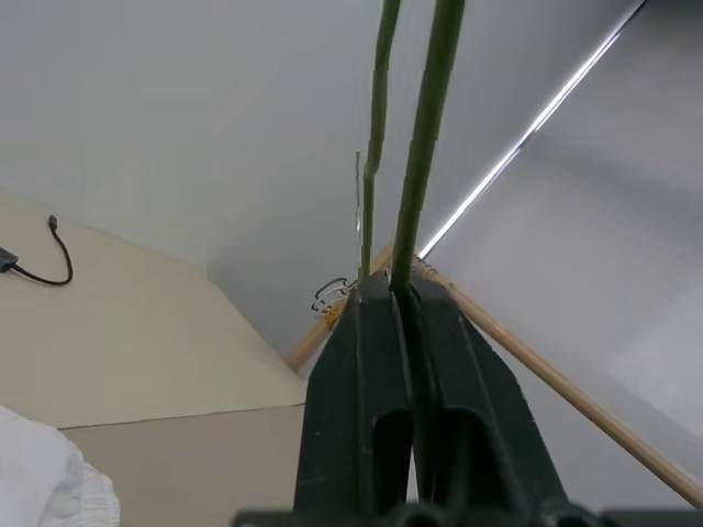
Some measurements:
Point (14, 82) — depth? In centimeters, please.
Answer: 48.6 cm
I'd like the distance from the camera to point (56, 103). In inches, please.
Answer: 20.7 in
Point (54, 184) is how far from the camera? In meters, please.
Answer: 0.582 m
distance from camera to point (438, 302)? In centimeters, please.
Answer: 7.8 cm
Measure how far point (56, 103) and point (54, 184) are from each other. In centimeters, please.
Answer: 11.3 cm
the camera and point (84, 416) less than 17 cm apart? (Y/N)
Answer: N
